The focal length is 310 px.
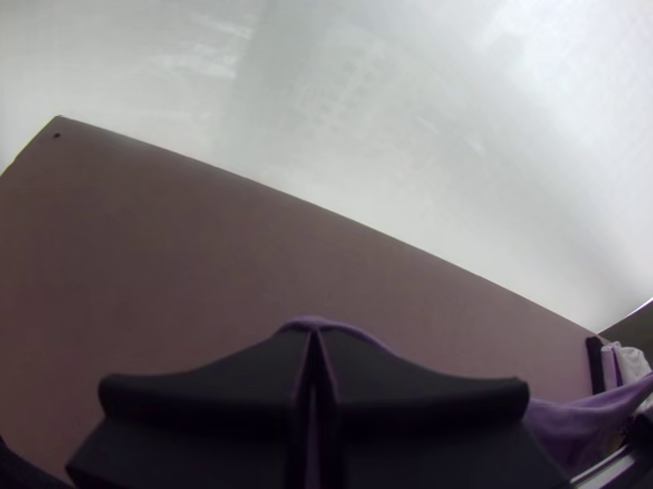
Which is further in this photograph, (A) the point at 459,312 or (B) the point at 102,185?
(A) the point at 459,312

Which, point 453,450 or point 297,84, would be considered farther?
point 297,84

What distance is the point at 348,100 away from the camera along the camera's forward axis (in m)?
0.323

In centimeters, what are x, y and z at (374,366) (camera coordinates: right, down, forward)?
(1.0, 2.5, 6.1)

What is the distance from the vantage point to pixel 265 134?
0.360 m

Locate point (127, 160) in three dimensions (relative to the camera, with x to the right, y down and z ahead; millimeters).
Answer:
(-161, -70, 211)

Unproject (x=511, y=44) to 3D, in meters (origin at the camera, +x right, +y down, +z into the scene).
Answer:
(0.204, -0.217, 0.243)

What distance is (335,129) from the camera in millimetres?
354

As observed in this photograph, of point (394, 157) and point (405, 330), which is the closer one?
point (405, 330)

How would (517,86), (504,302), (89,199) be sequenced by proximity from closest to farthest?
1. (89,199)
2. (517,86)
3. (504,302)

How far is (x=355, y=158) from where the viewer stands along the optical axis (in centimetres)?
38.3

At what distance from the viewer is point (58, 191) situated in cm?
16.7

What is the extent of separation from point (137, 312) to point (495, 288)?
15.17 inches

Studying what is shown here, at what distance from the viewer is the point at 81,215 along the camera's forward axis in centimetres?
16.9

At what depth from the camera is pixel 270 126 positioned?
1.152 ft

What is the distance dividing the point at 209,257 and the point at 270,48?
227 millimetres

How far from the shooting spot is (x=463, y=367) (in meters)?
0.259

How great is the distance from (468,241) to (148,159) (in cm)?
46.9

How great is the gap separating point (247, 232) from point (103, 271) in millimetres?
109

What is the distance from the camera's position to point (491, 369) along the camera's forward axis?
0.903 ft

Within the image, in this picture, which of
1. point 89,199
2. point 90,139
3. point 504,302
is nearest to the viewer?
point 89,199

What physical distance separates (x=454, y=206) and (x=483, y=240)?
0.102 m

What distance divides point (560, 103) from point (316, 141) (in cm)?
32.5
